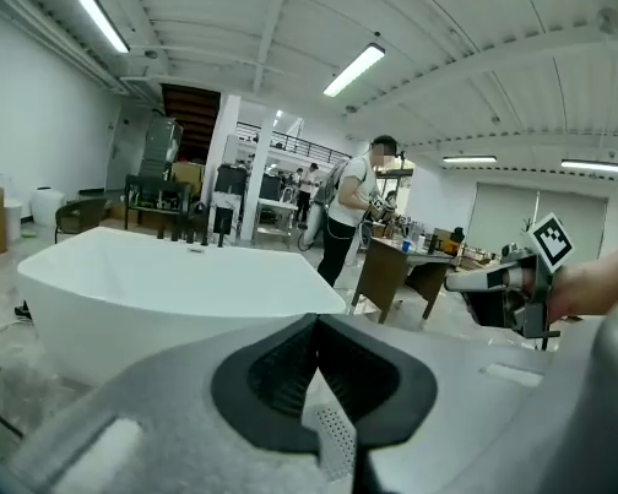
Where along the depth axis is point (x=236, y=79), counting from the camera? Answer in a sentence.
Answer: From where the picture was taken, point (x=236, y=79) is about 233 cm away.
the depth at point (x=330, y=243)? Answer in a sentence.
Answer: The depth of point (x=330, y=243) is 149 cm.
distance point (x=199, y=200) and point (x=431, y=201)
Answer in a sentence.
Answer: Measured in 3D, the distance from point (x=199, y=200) to point (x=431, y=201) is 605 cm.
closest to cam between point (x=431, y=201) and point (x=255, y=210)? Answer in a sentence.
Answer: Of the two, point (x=431, y=201) and point (x=255, y=210), the one nearest the camera is point (x=255, y=210).
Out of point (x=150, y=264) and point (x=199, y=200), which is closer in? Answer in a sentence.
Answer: Between point (x=150, y=264) and point (x=199, y=200), the one that comes first in depth is point (x=150, y=264).
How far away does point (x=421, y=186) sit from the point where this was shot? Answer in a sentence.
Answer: In camera coordinates, point (x=421, y=186) has a depth of 505 cm.
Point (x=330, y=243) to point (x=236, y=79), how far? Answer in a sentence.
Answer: Point (x=330, y=243) and point (x=236, y=79) are 333 cm apart.
